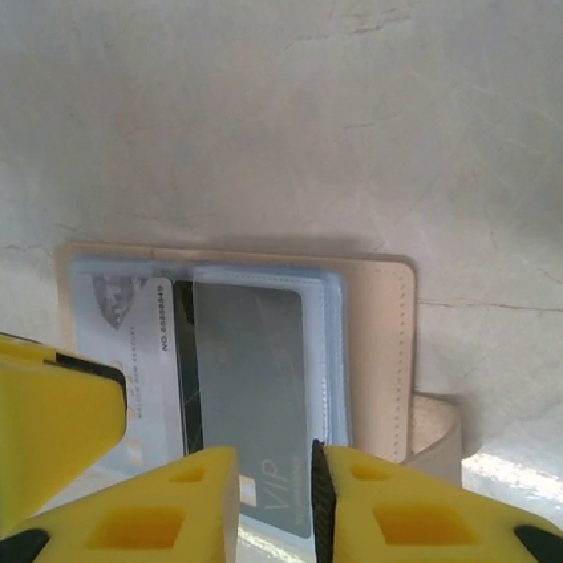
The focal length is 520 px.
### State the lateral offset of the pale card at (122,355) with respect to the gripper tips.
2.4 inches left, approximately.

### what is distance of the dark grey credit card at (255,381) to the camera
Its depth is about 7.1 inches.

### Hey, is the hand aimed at the dark grey credit card at (255,381) to within about 2 inches? True or false?
true

### Along the approach direction, how far must the gripper still advance to reach the pale card at (122,355)?
About 4.3 inches, forward only.

